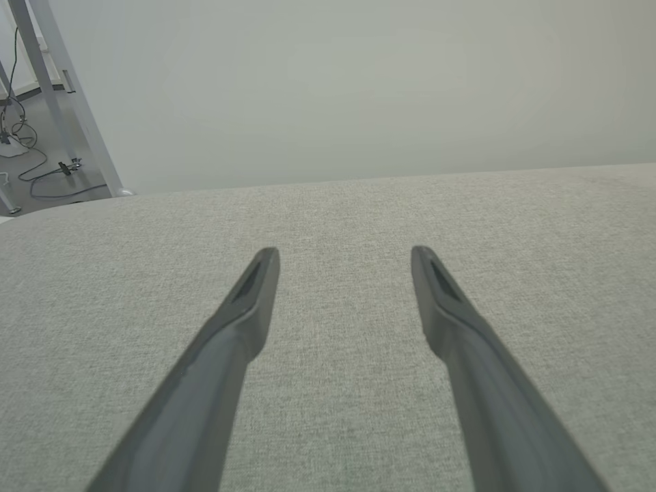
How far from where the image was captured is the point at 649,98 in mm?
537

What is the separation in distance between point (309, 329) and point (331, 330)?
13mm

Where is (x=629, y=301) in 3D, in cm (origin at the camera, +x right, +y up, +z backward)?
(19.5, -3.6, -20.8)

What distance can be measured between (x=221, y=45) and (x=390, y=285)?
45.4cm

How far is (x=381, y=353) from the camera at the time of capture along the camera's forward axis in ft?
0.615

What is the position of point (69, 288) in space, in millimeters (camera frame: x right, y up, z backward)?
(-191, -32, -243)

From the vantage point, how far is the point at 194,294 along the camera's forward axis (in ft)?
0.753

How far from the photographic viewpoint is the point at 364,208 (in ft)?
1.029

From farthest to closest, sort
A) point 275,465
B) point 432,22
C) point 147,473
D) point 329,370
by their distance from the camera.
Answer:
point 432,22 → point 329,370 → point 275,465 → point 147,473

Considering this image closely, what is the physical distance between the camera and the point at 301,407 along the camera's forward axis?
0.167 m

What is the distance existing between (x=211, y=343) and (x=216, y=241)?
0.723 ft

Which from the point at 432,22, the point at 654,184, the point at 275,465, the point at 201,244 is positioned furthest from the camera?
the point at 432,22

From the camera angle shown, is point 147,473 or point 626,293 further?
point 626,293

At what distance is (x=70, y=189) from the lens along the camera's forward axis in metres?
1.224

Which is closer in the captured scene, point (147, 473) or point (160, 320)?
point (147, 473)

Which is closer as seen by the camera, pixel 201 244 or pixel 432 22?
pixel 201 244

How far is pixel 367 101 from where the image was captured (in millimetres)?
531

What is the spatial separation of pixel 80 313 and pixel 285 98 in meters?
0.426

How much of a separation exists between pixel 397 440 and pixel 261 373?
0.076m

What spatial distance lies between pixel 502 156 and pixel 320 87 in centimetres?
35.2

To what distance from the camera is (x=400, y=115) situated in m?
0.545

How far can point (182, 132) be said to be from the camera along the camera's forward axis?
0.559 m

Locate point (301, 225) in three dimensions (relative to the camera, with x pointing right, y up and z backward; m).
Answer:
(-0.022, 0.018, -0.290)
